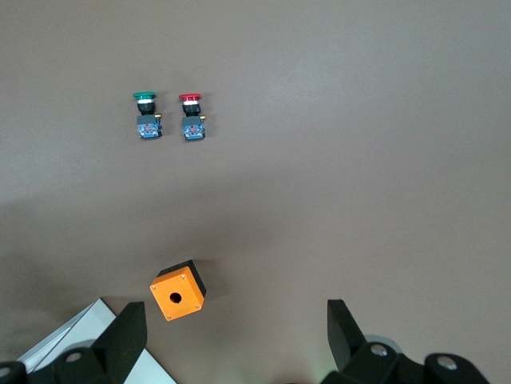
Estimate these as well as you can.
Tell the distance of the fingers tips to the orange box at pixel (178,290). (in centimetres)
roughly 44 cm
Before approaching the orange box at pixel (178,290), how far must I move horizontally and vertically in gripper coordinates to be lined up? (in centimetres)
left: 13 cm; down: 16 cm
